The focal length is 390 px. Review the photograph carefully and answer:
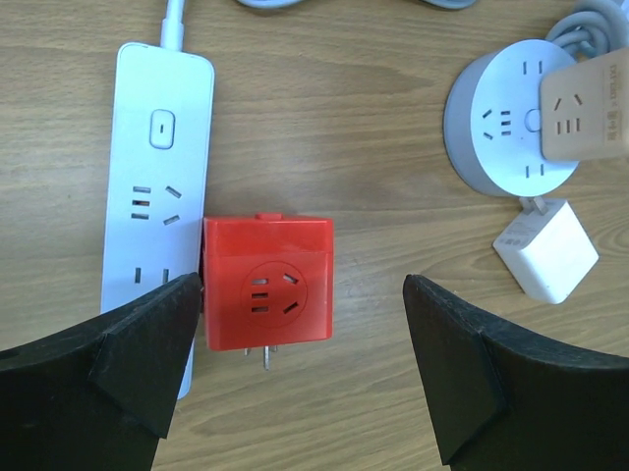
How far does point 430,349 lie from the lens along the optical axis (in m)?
0.119

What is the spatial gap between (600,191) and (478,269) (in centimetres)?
13.7

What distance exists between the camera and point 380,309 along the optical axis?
0.858 feet

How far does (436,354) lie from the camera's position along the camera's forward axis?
0.373 feet

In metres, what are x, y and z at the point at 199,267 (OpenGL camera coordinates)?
(-0.060, -0.013, -0.196)

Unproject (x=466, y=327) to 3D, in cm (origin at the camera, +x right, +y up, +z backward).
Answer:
(3.6, -2.1, -9.2)

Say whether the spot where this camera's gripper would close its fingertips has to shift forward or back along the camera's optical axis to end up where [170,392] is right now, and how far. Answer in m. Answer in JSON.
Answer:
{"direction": "back", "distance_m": 0.028}

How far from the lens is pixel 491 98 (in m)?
0.238

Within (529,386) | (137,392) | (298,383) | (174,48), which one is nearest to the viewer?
(529,386)

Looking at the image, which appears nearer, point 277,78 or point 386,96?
point 277,78

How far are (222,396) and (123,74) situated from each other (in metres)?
0.183

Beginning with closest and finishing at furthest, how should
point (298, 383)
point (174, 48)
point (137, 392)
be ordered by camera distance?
point (137, 392)
point (174, 48)
point (298, 383)

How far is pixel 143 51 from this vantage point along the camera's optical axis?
176 mm

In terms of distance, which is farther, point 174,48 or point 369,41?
point 369,41

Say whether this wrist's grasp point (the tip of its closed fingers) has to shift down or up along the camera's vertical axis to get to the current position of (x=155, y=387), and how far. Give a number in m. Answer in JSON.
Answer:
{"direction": "down", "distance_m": 0.026}

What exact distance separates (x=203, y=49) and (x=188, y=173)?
76mm

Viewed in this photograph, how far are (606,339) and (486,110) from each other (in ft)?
0.811

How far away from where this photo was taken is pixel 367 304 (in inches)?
10.15

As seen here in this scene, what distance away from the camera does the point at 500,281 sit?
29.3cm

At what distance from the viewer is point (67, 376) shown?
73mm

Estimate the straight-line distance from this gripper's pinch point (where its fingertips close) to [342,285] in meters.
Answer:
0.104

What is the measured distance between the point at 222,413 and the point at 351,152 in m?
0.180

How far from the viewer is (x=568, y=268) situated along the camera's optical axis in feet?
0.884

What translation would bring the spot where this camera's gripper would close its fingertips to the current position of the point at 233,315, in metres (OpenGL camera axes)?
(-0.031, -0.017, -0.021)

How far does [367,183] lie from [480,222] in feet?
0.314

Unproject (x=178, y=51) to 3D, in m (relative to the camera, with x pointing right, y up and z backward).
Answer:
(-0.069, 0.094, -0.189)

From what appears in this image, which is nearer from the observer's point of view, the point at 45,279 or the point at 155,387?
the point at 155,387
